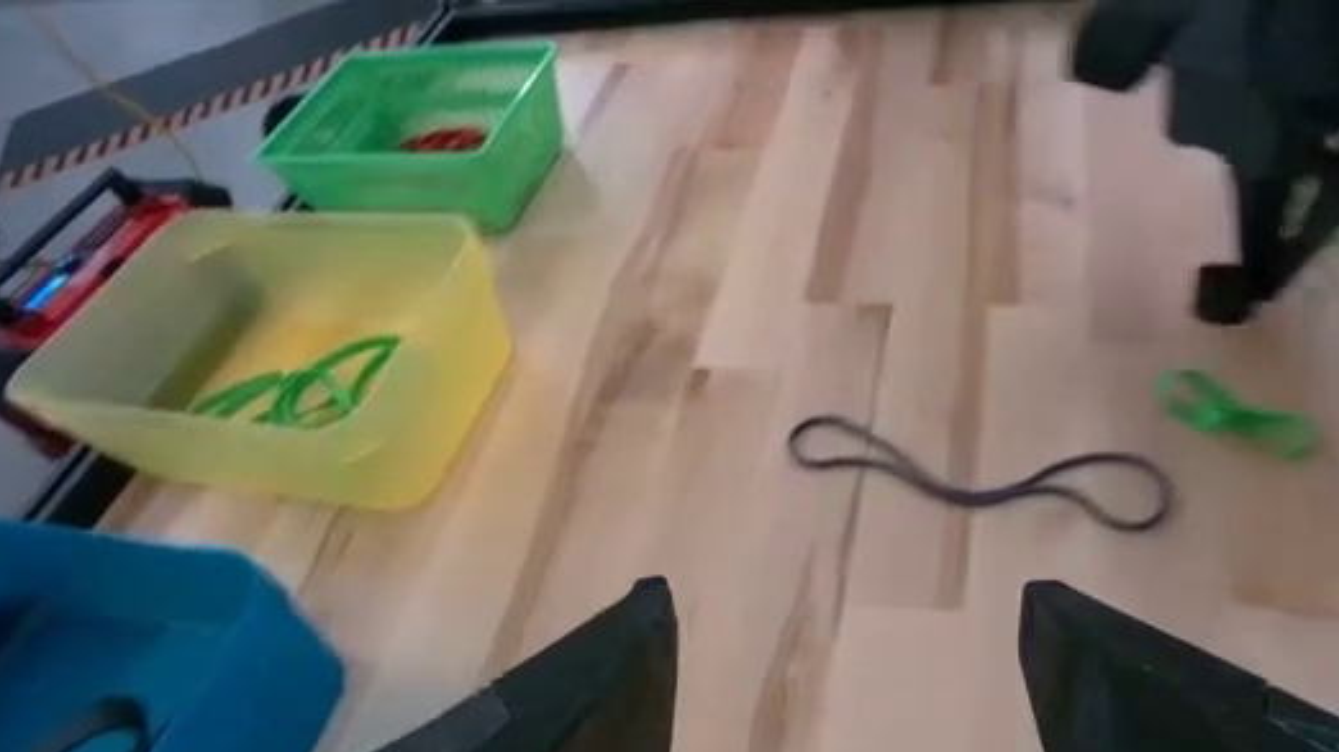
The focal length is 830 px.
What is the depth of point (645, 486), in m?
0.350
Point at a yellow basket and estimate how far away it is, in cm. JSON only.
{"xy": [247, 291], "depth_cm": 44.5}
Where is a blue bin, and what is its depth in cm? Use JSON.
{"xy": [93, 617], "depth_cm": 35.3}
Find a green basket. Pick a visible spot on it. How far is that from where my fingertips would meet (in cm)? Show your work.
Where the fingertips would meet: at (854, 615), depth ≈ 11.0 cm
Green basket: at (396, 93), depth ≈ 52.8 cm
Ahead = object depth − fingertip depth = 52.8 − 11.0 = 41.8 cm
Right of the fingertips ≈ -25.4 cm
Down from the fingertips ≈ -26.0 cm
Straight-line distance = √(ahead² + right² + down²) = √(41.8² + (-25.4)² + (-26.0)²) = 55.4 cm
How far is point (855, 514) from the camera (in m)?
0.325
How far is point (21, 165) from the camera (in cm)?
256.1
